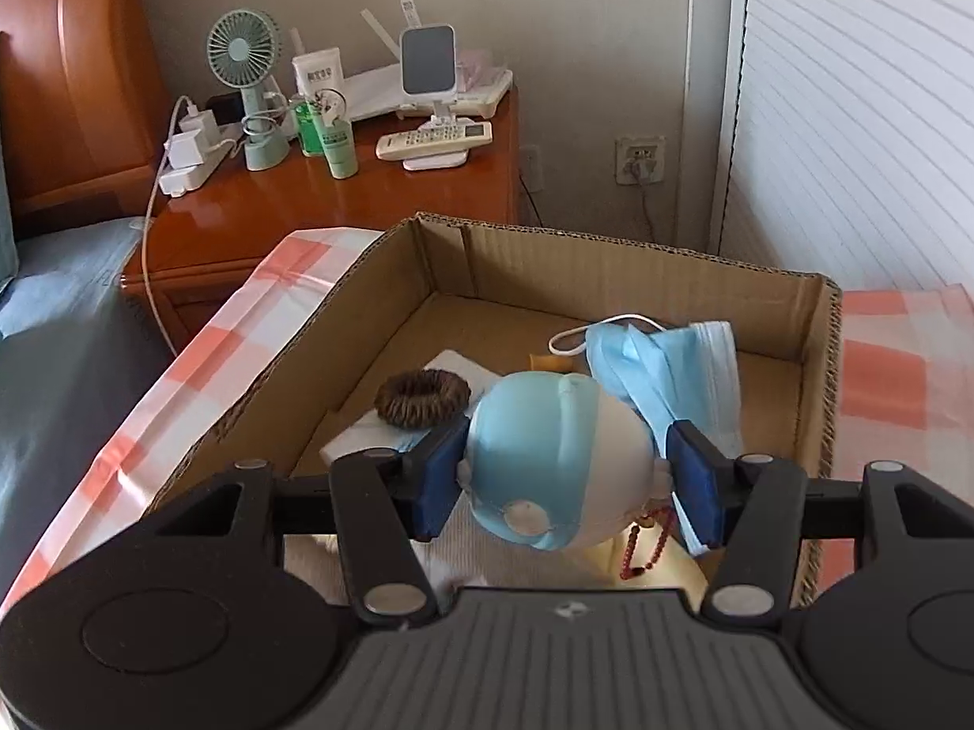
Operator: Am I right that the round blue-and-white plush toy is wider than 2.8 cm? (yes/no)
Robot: yes
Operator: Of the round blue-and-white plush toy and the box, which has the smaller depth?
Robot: the round blue-and-white plush toy
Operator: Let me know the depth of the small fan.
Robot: 60.6 cm
